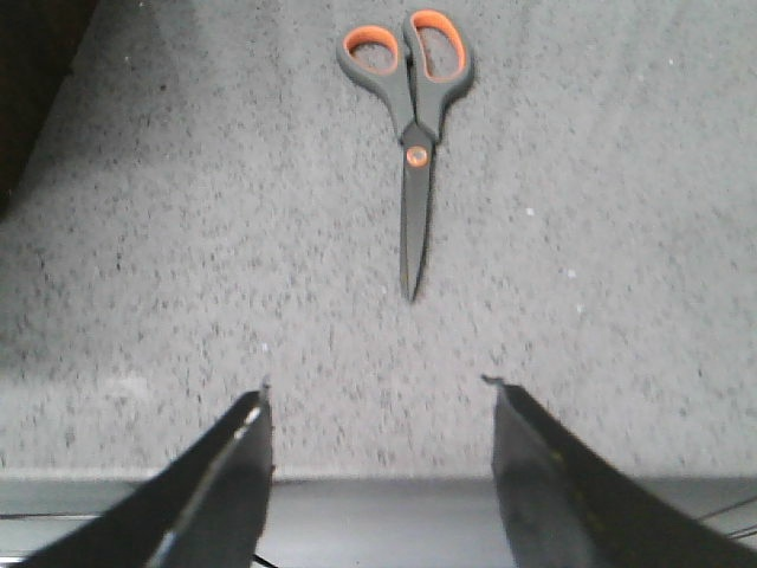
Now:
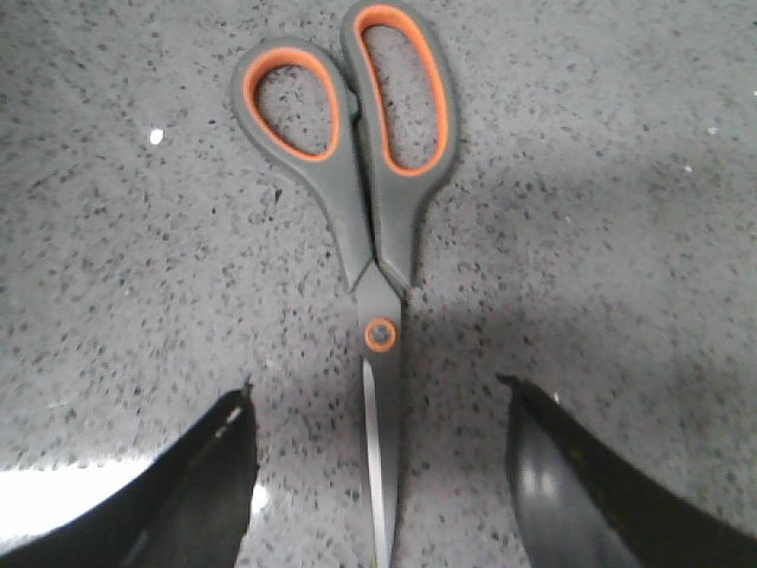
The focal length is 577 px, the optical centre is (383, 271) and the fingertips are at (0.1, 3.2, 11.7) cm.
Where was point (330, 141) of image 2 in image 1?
[392, 64]
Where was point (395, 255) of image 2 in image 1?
[429, 119]
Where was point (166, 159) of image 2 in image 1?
[294, 81]
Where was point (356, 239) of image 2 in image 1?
[405, 110]
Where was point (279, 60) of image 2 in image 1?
[365, 36]
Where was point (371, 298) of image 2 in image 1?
[412, 141]
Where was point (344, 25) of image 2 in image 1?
[404, 21]
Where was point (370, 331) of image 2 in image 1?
[410, 152]
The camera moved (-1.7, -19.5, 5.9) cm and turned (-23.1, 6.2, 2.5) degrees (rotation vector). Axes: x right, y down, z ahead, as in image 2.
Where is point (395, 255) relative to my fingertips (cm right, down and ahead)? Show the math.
Same point in image 1: (429, 119)
Lens distortion: small
Without the rotation = (429, 119) rotated by (23.1, -6.2, -2.5) degrees = (355, -178)
Parallax in y = -178 - 255 = -433 px
Pixels from centre = -178 - 271 = -449 px
Depth = (focal length · move down - pixels from centre · move ahead) / parallax = (577 · (-19.5) - (-449) · 5.9) / (-433) = (-11251.5 - (-2649.1)) / (-433) = -8602.4 / (-433) = 19.9 cm
Right of the camera = (x - centre x) · depth / focal length = (395 - 383) · 19.9 / 577 = 0.4 cm
Down from the camera = (y - centre y) · depth / focal length = (255 - 271) · 19.9 / 577 = -0.6 cm
Offset = (right, down, depth) - fingertips = (0.4, -0.6, 19.9) - (0.1, 3.2, 11.7) = (0.3, -3.8, 8.2) cm
Is that point where the fingertips would close? no
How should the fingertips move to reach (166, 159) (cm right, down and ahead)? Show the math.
Same point in image 1: (294, 81)
Lens distortion: small
Without the rotation = (294, 81) rotated by (23.1, -6.2, -2.5) degrees = (178, -240)
Parallax in y = -240 - 159 = -399 px
Pixels from centre = -240 - 271 = -511 px
Depth = (focal length · move down - pixels from centre · move ahead) / parallax = (577 · (-19.5) - (-511) · 5.9) / (-399) = (-11251.5 - (-3014.9)) / (-399) = -8236.6 / (-399) = 20.6 cm
Right of the camera = (x - centre x) · depth / focal length = (166 - 383) · 20.6 / 577 = -7.7 cm
Down from the camera = (y - centre y) · depth / focal length = (159 - 271) · 20.6 / 577 = -4.0 cm
Offset = (right, down, depth) - fingertips = (-7.7, -4.0, 20.6) - (0.1, 3.2, 11.7) = (-7.8, -7.2, 8.9) cm
Is that point where the fingertips would close? no
